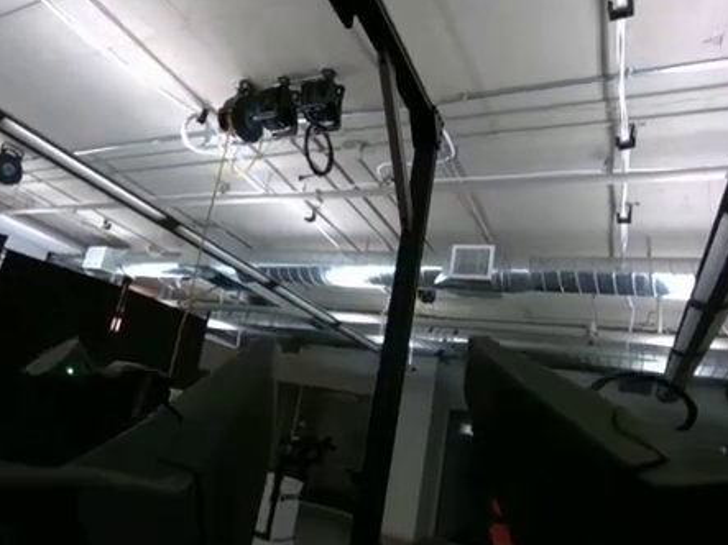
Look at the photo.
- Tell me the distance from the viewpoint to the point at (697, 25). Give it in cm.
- About 233 centimeters
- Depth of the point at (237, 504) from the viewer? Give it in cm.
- About 7 centimeters
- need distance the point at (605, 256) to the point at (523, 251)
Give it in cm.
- About 60 centimeters
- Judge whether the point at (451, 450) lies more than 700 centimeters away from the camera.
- No
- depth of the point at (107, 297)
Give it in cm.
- About 225 centimeters
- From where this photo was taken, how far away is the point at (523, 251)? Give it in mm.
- About 4405 millimeters
